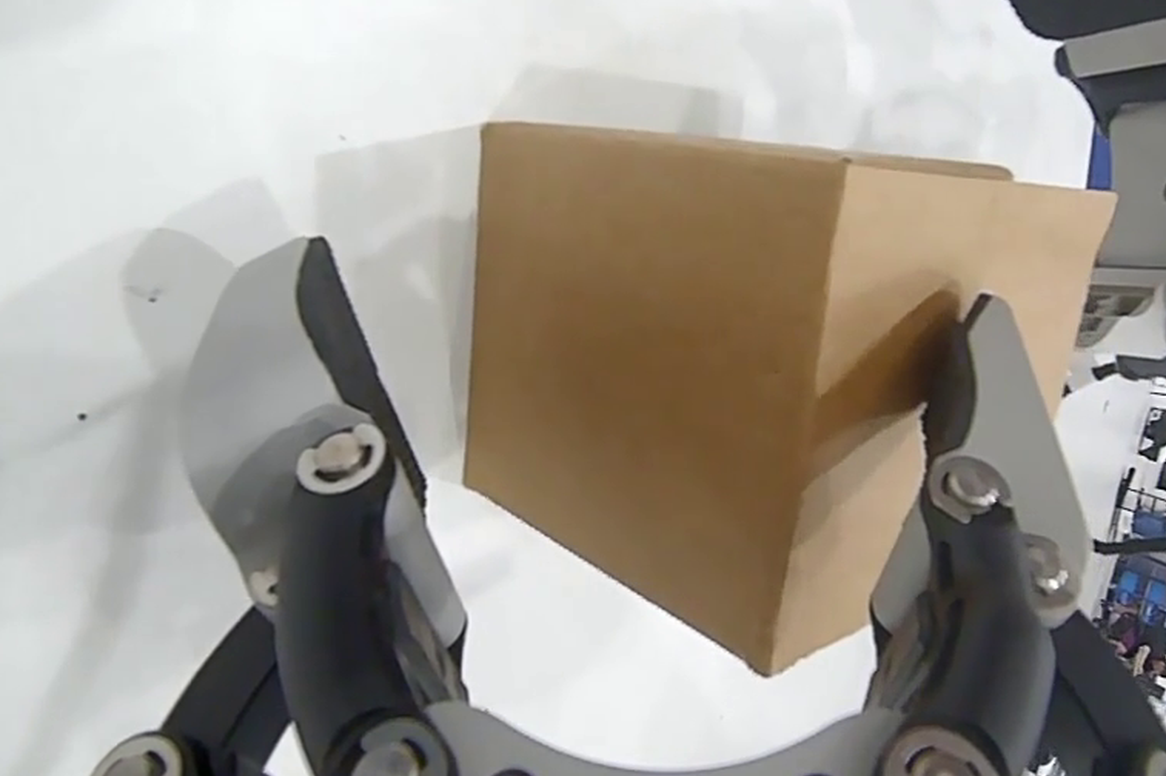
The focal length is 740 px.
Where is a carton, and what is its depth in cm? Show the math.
Location: (638, 387)
Endpoints: (749, 664), (799, 148)
Size in the image = √((799 − 749)² + (664 − 148)²) = 518 px
Actual size ≈ 8.3 cm
Depth = focal length × actual size / size in the image = 740 × 8.3 / 518 = 11.9 cm
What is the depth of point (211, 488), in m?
0.078
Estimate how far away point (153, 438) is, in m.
0.115
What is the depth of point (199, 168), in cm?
11.2
